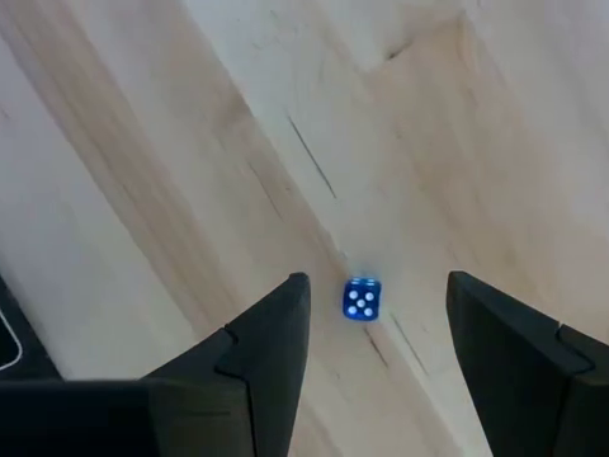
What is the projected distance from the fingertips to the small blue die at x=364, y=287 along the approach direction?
~0.042 m
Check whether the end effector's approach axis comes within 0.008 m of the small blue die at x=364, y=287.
No
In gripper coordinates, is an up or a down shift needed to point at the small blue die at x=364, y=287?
Down
